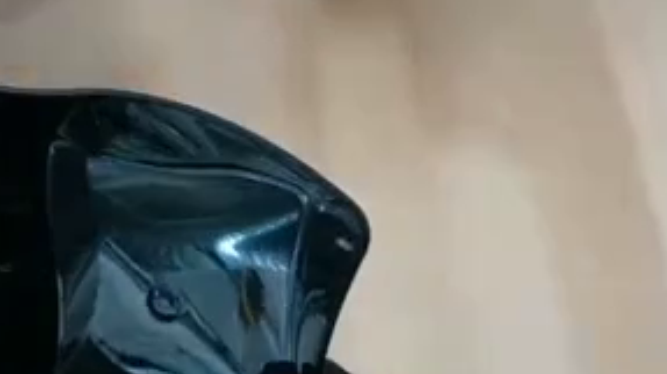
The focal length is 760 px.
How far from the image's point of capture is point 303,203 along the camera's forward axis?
11.2 centimetres

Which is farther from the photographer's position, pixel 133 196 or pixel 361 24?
pixel 361 24

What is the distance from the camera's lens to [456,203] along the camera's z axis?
1.231 feet

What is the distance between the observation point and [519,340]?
339mm

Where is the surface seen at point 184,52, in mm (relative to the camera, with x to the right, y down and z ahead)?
(-91, -80, 455)

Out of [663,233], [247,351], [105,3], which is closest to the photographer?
[247,351]

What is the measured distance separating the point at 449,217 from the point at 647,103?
10.5 centimetres

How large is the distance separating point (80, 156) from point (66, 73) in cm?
37.8

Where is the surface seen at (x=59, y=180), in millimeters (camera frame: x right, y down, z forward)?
(-45, -1, 118)

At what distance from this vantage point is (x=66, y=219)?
11.8 cm

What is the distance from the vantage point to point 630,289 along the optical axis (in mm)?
341

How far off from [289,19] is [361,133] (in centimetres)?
9.2

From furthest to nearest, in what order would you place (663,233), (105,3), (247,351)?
(105,3), (663,233), (247,351)

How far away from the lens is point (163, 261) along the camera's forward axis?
0.114 meters

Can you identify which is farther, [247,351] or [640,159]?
[640,159]

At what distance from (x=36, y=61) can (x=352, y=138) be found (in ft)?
0.727

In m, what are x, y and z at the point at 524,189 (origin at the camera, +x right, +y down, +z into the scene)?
(0.088, 0.002, 0.372)

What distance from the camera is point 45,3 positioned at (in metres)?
0.500

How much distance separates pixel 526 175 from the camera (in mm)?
375

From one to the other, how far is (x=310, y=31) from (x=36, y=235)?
0.340m

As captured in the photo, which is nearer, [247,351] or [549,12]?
[247,351]

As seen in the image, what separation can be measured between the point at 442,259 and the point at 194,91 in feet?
0.582

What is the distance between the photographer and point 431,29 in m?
0.426
